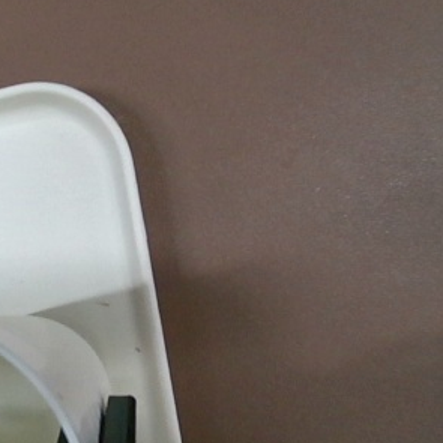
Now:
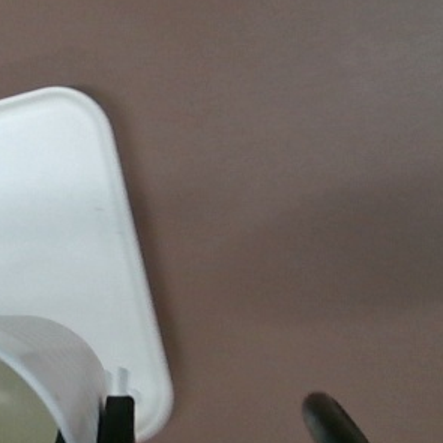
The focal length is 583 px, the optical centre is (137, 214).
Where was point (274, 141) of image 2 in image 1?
[429, 195]
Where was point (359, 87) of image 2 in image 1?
out of view
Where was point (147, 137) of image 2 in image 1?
[198, 178]
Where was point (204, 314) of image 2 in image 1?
out of view
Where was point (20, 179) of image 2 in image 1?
out of view
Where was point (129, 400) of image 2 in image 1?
on the gripper
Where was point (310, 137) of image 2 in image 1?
out of view
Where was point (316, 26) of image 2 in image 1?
out of view
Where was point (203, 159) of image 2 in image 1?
[297, 222]
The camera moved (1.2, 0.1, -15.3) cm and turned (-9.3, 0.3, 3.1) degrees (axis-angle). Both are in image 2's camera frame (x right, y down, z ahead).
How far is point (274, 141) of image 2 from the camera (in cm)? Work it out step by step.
In image 1: (429, 195)
Lens distortion: small
Without the rotation = (429, 195) rotated by (9.3, -0.3, -3.1) degrees = (427, 83)
Parallax in x = 427 - 274 = 153 px
Pixels from centre = 427 - 137 = 290 px
Depth = (focal length · move right - pixels from centre · move ahead) / parallax = (583 · 1.2 - 290 · (-15.3)) / 153 = (699.6 - (-4437)) / 153 = 5136.6 / 153 = 33.6 cm
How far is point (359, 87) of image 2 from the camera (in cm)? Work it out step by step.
In image 1: out of view, so can't triangulate
Depth by eye ≈ 32.0 cm
